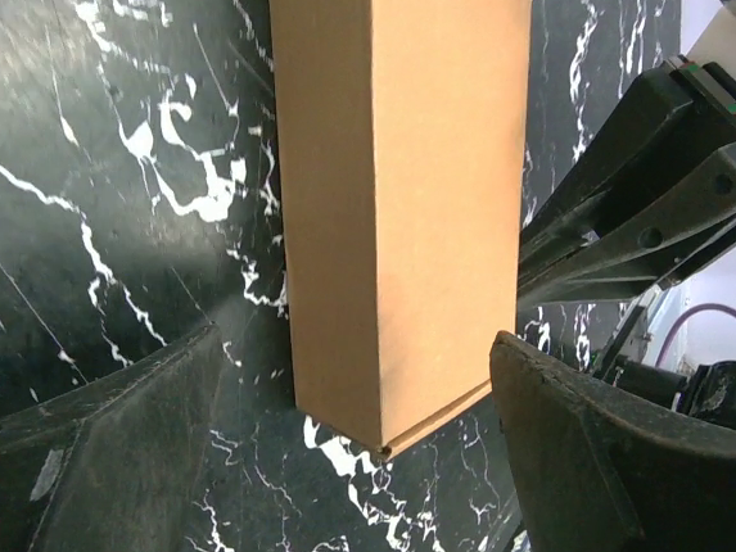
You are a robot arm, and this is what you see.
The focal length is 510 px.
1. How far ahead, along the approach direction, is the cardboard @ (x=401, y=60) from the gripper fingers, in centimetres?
Approx. 6.1 centimetres
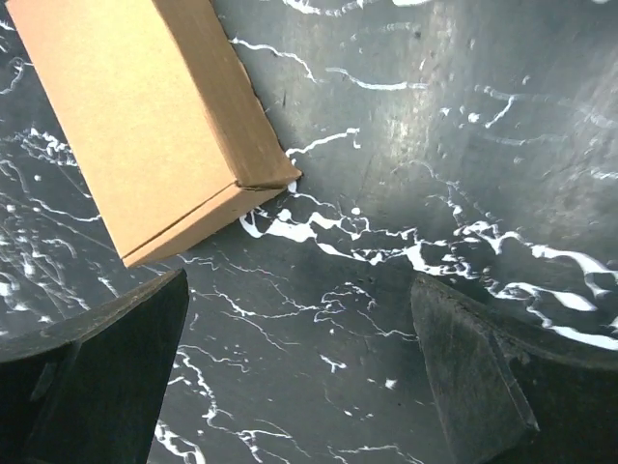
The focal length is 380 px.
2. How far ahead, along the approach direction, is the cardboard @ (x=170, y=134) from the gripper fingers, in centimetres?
Approx. 7.2 centimetres
